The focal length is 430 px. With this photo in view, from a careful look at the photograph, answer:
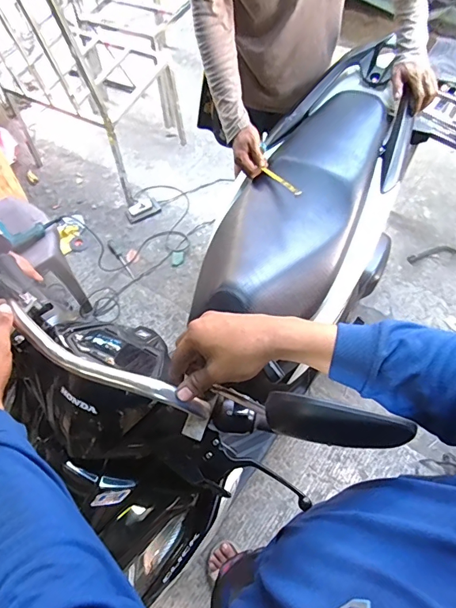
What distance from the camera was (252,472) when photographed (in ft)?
4.93

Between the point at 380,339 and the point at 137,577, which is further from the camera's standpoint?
the point at 137,577

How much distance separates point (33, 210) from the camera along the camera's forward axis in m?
1.68

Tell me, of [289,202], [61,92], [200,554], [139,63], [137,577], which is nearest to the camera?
[137,577]

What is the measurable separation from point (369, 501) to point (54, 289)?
5.642 ft

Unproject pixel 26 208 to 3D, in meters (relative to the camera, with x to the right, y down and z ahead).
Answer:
(-0.786, -0.370, 1.663)

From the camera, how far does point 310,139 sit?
1.15 m

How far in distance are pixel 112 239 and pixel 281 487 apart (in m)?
1.34

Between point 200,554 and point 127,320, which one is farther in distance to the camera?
point 127,320

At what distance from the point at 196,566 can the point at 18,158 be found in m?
2.18

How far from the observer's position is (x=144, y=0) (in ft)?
8.03

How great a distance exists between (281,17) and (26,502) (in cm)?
117.0

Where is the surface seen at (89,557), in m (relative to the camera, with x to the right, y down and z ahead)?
(-0.129, 0.237, 0.381)

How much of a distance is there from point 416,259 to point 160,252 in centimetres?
115.1

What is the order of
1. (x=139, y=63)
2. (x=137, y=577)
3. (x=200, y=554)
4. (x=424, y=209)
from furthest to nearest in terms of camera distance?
(x=139, y=63), (x=424, y=209), (x=200, y=554), (x=137, y=577)

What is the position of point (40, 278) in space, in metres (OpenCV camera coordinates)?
(-0.486, -0.065, 1.092)

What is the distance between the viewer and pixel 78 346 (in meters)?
0.59

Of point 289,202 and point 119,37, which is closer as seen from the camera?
point 289,202

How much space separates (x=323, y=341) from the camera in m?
0.42

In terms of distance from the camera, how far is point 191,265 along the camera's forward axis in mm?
1985

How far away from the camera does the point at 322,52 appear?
1.19 m

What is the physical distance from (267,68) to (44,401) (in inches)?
40.15

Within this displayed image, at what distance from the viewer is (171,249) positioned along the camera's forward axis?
2027mm
